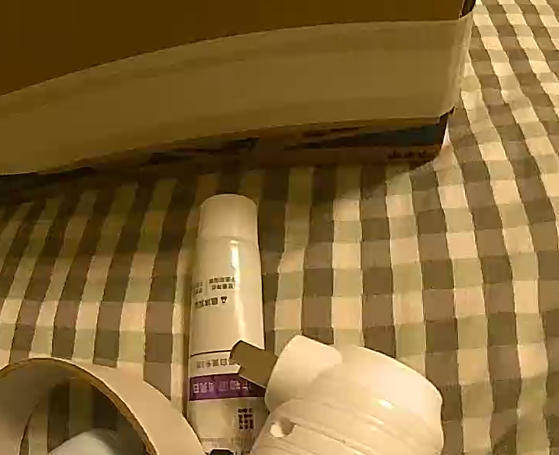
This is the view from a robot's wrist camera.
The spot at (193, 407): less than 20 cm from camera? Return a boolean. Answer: True
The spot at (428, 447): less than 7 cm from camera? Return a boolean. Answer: False
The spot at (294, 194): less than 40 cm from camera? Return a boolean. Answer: True
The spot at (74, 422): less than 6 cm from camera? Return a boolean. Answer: False
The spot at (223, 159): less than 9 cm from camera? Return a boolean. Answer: False
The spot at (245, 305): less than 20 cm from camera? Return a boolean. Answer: True
